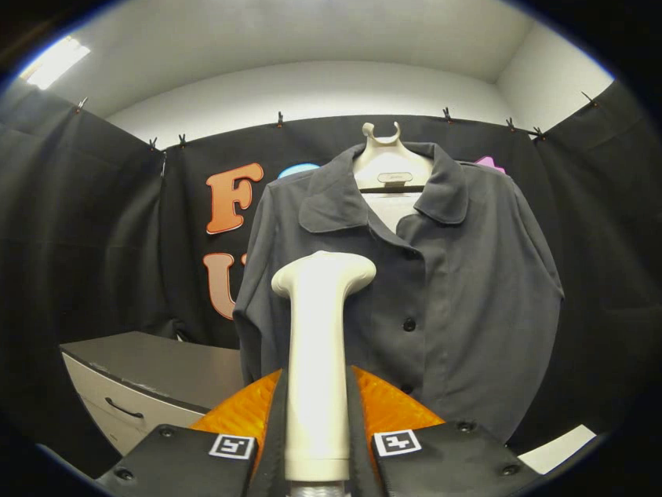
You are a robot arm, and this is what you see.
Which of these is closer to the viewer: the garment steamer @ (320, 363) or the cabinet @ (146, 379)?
the garment steamer
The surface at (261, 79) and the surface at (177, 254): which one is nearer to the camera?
the surface at (177, 254)
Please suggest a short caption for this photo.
Steaming day at the robot workspace
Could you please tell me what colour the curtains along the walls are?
The curtains are black.
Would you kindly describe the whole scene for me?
A dark grey button-up garment with a rounded collar hangs on a white form in front of dark curtains. In the foreground, a gripper with orange parts and printed markers holds a white handheld tool that looks like a garment steamer. Colourful letters are on the curtain behind, and a low cabinet with a dark top stands to the left.
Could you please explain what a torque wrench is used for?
A torque wrench is used to tighten nuts and bolts to a specific torque.
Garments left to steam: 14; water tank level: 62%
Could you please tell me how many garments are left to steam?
14 garments
